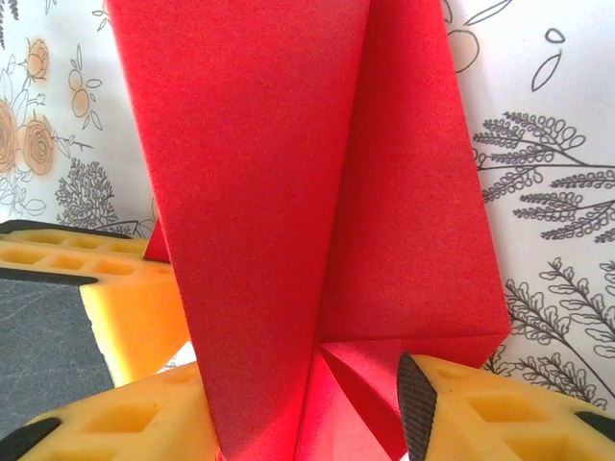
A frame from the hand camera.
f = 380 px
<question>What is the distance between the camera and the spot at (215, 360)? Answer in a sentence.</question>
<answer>Along the camera's viewing axis, the spot at (215, 360) is 2.9 in out.</answer>
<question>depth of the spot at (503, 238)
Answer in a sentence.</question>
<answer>The spot at (503, 238) appears at a camera distance of 3.3 in.</answer>
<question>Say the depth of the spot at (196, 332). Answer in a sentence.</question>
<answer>Looking through the camera, the spot at (196, 332) is about 2.8 in away.</answer>
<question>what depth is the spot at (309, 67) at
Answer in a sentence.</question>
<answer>The camera's distance to the spot at (309, 67) comes out to 2.8 in.</answer>
